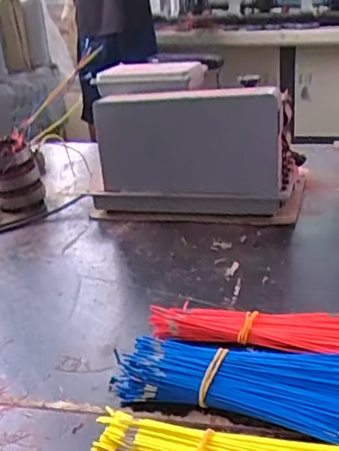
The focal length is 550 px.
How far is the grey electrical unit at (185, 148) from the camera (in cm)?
91.3
